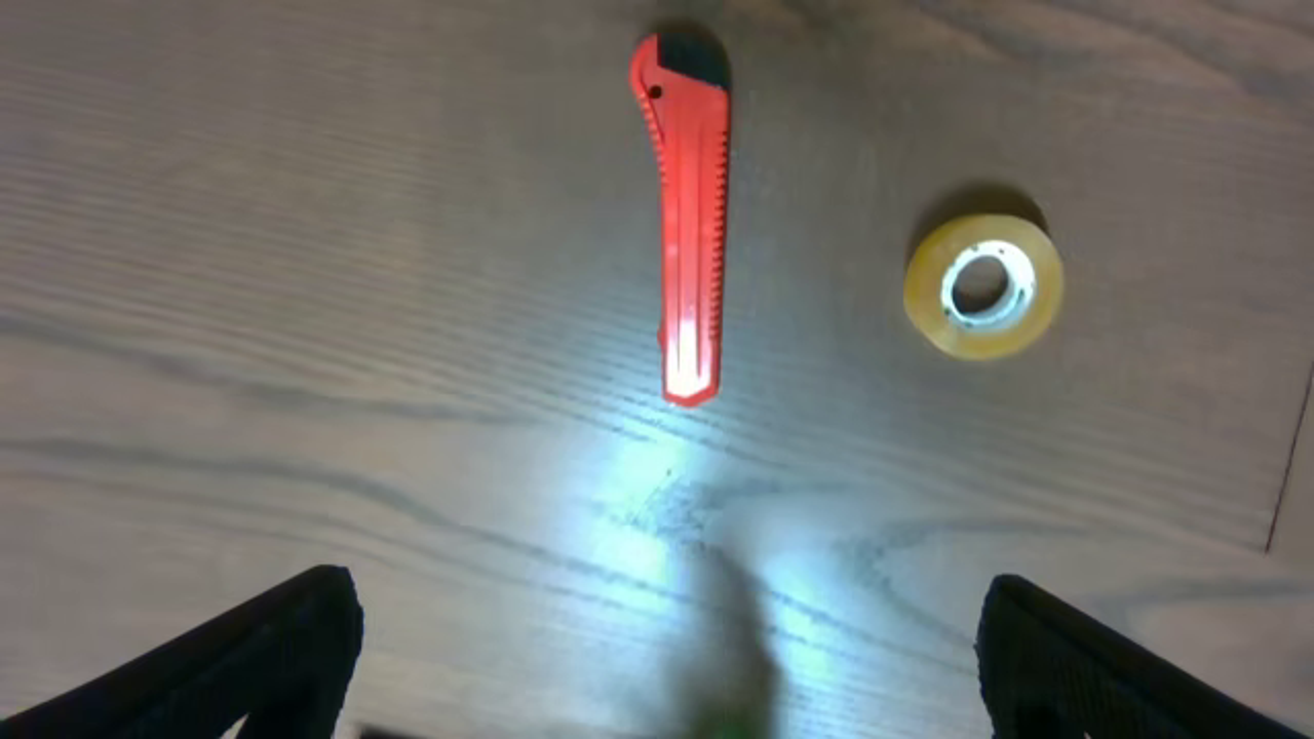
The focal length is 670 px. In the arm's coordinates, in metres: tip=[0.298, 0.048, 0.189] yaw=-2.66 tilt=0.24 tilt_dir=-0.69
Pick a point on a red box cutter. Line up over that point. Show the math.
Red box cutter: at (678, 68)
Going straight down, the gripper lands at: (703, 346)
Error right in the picture ~ -0.011 m
Error up in the picture ~ 0.108 m
Picture right, in the arm's axes = (cos(yaw), sin(yaw)) = (cos(-2.66), sin(-2.66)) = (-0.886, -0.463)
Picture up, in the arm's axes = (-sin(yaw), cos(yaw)) = (0.463, -0.886)
Move = error right * picture right + error up * picture up = -0.011 * (-0.886, -0.463) + 0.108 * (0.463, -0.886) = (0.060, -0.091) m
Goal = tip + move = (0.298, 0.048) + (0.060, -0.091) = (0.358, -0.043) m
Distance to move = sqrt(0.060**2 + (-0.091)**2) = 0.109 m
Lined up to begin with (within 0.02 m)? 0.109 >= 0.02, so no
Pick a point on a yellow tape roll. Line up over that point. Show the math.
Yellow tape roll: at (988, 335)
Going straight down, the gripper lands at: (703, 346)
Error right in the picture ~ 0.112 m
Error up in the picture ~ 0.010 m
Picture right, in the arm's axes = (cos(yaw), sin(yaw)) = (cos(-2.66), sin(-2.66)) = (-0.886, -0.463)
Picture up, in the arm's axes = (-sin(yaw), cos(yaw)) = (0.463, -0.886)
Move = error right * picture right + error up * picture up = 0.112 * (-0.886, -0.463) + 0.010 * (0.463, -0.886) = (-0.095, -0.061) m
Goal = tip + move = (0.298, 0.048) + (-0.095, -0.061) = (0.203, -0.013) m
Distance to move = sqrt((-0.095)**2 + (-0.061)**2) = 0.113 m
Lined up to begin with (within 0.02 m)? 0.113 >= 0.02, so no
